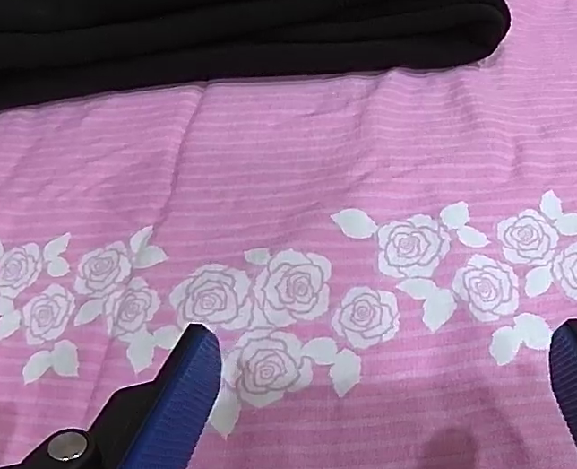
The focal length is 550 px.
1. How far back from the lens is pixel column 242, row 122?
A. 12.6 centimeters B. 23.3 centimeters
B.
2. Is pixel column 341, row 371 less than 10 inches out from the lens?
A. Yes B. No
A.
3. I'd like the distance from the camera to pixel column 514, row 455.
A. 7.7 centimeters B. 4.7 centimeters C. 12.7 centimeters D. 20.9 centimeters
C.
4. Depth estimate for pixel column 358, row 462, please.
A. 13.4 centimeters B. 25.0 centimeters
A.
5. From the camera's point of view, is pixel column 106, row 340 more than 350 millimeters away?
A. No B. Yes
A.
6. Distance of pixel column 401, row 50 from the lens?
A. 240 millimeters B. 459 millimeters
A.
